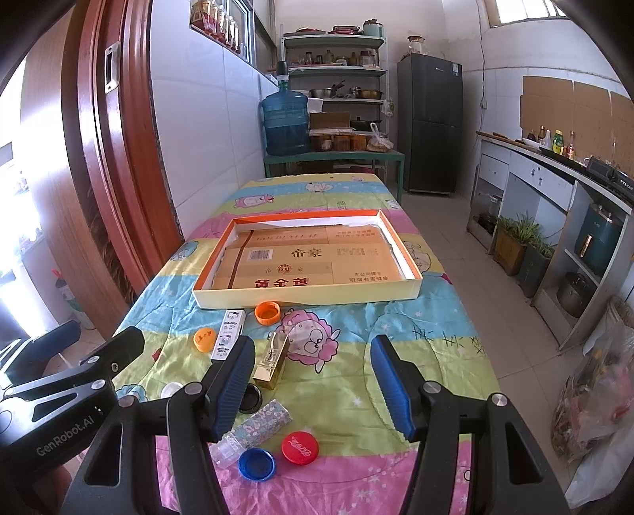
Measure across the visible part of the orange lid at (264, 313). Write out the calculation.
Actual size ~ 3.2 cm
Edge pixels: (254, 313), (280, 313)
Apparent size = 280 - 254 = 26 px
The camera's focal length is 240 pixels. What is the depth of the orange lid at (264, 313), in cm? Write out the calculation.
Depth = focal length * actual size / apparent size = 240 * 3.2 / 26 = 29.5 cm
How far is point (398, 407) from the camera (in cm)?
7.5
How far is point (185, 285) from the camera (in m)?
0.350
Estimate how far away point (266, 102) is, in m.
1.069
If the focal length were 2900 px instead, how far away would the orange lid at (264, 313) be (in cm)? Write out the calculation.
Depth = focal length * actual size / apparent size = 2900 * 3.2 / 26 = 356.9 cm
